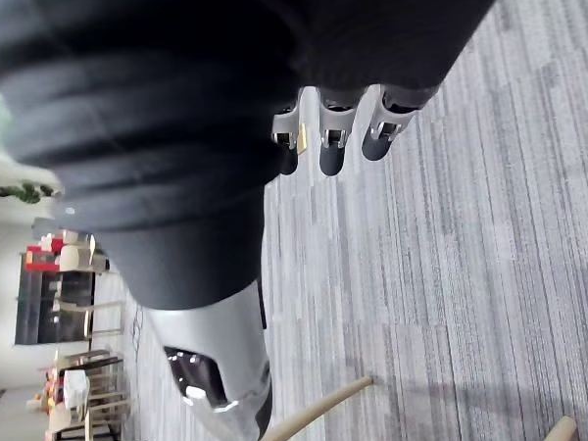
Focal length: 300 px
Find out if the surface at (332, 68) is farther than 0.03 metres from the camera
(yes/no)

Yes.

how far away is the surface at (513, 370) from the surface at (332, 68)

About 0.742 metres.

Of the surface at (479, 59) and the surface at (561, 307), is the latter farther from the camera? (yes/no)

No.

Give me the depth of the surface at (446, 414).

I'd estimate 0.672 metres.

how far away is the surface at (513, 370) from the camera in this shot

It's 0.585 metres away.

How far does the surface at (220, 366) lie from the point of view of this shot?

Around 0.062 metres.

